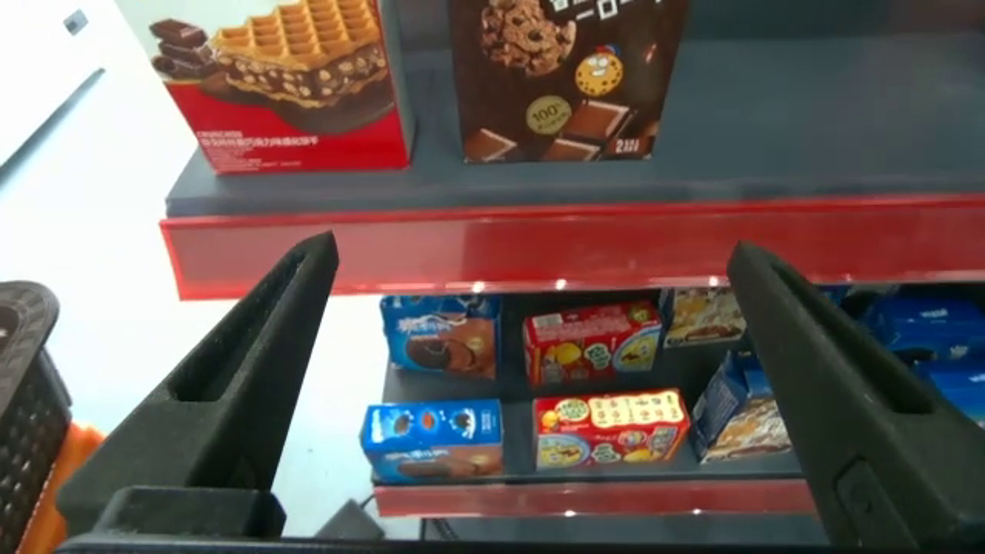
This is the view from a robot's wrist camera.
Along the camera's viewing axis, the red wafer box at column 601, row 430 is four hundred eighty-two millimetres out.
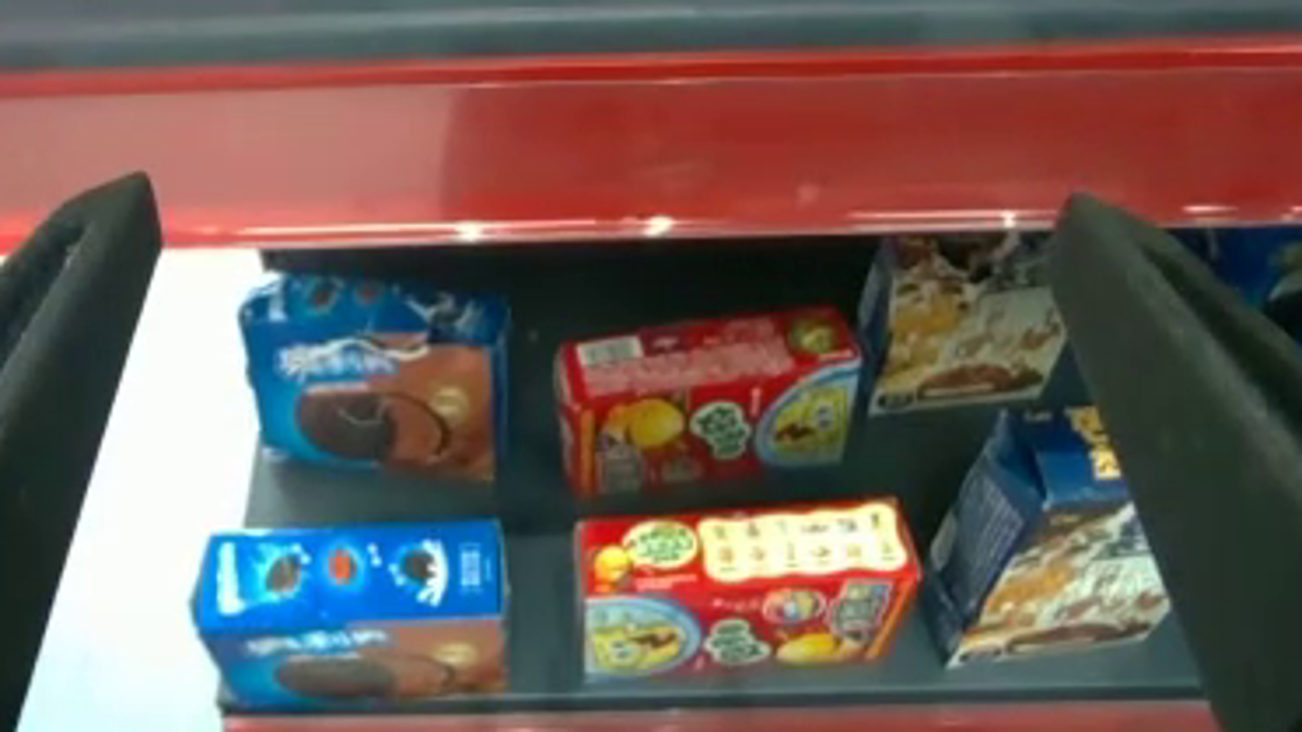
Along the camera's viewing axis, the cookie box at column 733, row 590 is four hundred ninety-eight millimetres out.
